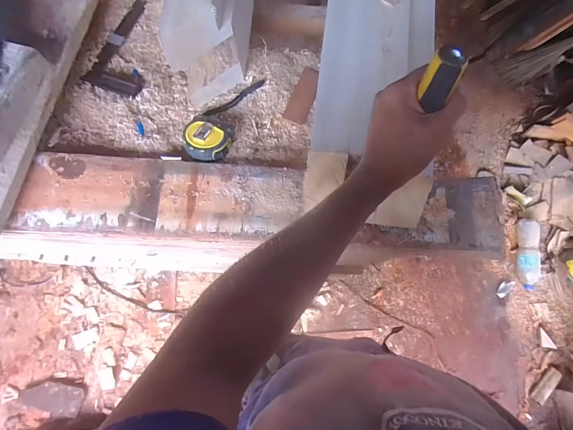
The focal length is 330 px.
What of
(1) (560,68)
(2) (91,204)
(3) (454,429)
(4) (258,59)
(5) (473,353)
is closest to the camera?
(3) (454,429)

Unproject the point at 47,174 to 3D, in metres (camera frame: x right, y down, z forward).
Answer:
(-0.350, -0.060, 0.520)

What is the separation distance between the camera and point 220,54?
1.753 feet

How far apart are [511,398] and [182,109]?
1457 millimetres

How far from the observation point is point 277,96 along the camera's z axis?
1.866ft

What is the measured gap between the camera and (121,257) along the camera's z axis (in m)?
0.869

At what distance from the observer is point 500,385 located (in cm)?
116.4

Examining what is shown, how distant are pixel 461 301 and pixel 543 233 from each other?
18.74 inches

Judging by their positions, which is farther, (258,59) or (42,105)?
(258,59)

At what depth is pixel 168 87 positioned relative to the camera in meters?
0.577

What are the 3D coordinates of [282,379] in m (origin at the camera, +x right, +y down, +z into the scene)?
(-0.003, 0.200, 0.402)

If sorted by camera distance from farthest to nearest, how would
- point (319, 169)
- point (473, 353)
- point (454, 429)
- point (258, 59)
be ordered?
point (473, 353) > point (258, 59) > point (319, 169) > point (454, 429)

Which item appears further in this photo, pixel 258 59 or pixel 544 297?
pixel 544 297

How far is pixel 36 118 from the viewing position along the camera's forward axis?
0.512 m

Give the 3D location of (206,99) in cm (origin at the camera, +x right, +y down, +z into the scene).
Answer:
(-12.9, -19.2, 55.9)

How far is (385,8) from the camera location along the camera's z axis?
497 millimetres

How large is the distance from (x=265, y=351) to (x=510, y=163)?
155.9 cm

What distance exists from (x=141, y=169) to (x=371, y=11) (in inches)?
16.80

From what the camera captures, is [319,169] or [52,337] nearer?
[319,169]

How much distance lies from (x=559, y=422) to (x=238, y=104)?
1525 millimetres

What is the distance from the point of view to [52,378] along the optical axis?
120.9 cm

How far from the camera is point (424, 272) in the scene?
1.278m

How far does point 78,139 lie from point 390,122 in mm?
504
